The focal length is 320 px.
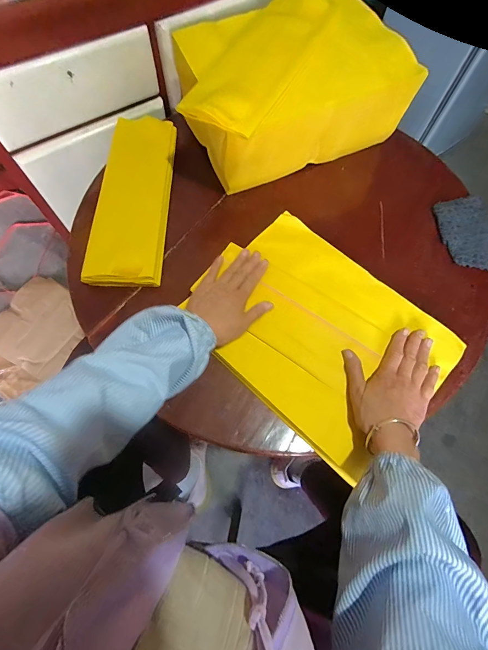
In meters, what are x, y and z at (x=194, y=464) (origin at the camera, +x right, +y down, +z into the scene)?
(-0.117, 0.327, 0.773)

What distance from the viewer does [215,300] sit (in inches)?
18.33

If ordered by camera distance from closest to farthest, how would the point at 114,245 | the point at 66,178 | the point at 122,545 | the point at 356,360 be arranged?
the point at 122,545
the point at 356,360
the point at 114,245
the point at 66,178

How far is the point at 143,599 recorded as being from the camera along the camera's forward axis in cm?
21.3

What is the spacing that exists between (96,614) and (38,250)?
122.6 centimetres

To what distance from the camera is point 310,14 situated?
1.798 feet

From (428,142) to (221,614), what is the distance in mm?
1503

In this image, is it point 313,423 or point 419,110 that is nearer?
point 313,423

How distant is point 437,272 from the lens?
23.07 inches

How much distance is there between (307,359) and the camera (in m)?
0.481

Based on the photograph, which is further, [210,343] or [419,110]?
[419,110]

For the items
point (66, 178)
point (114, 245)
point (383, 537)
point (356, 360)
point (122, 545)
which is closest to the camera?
point (122, 545)

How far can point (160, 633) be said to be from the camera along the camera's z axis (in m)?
0.208

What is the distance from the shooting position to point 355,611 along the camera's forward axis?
11.80 inches

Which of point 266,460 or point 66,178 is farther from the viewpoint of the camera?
point 266,460

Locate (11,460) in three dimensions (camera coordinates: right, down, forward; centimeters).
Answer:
(-16.2, 9.3, 22.5)

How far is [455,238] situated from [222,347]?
467 millimetres

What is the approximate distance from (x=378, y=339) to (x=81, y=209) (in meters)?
0.565

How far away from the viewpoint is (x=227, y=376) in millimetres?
471

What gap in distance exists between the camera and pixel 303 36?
52.3 centimetres

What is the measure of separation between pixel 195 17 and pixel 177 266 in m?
0.478

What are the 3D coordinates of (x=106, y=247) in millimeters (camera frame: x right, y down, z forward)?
(-224, -128, 520)

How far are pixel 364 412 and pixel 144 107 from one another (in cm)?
76.3
